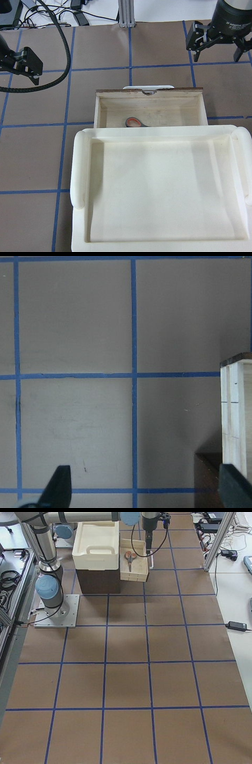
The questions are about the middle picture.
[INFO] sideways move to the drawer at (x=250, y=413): 18.5cm right
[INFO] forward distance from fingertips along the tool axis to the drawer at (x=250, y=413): 22.0cm
